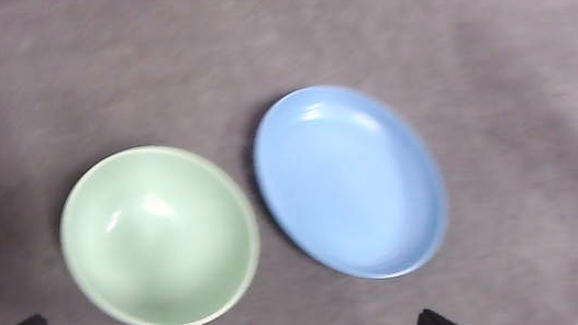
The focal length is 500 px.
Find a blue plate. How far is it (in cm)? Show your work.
Location: (352, 183)
Endpoints: (273, 105), (428, 259)
Apparent size = sqrt((428 - 273)**2 + (259 - 105)**2) = 218 px
Real size ~ 20.2 cm
Depth = focal length * real size / apparent size = 500 * 20.2 / 218 = 46.3 cm
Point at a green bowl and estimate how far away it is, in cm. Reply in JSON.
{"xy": [162, 244], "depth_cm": 39.3}
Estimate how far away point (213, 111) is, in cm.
47.4
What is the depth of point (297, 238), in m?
0.43
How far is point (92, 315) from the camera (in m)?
0.36
